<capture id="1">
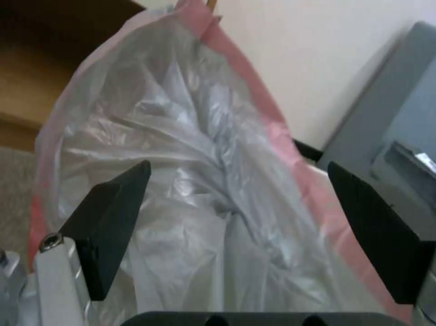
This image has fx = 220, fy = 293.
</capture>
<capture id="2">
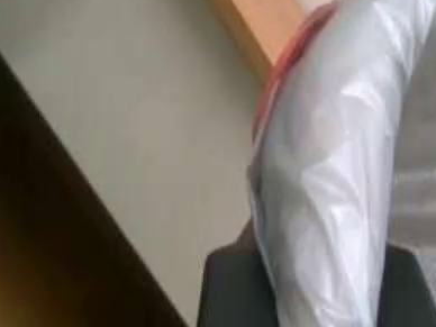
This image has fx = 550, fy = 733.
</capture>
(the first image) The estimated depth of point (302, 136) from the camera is 1026 mm.
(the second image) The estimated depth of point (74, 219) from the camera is 764 mm.
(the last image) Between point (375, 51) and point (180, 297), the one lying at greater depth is point (180, 297).
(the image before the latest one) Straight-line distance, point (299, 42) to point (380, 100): 439 mm.
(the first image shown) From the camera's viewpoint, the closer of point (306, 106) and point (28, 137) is point (28, 137).
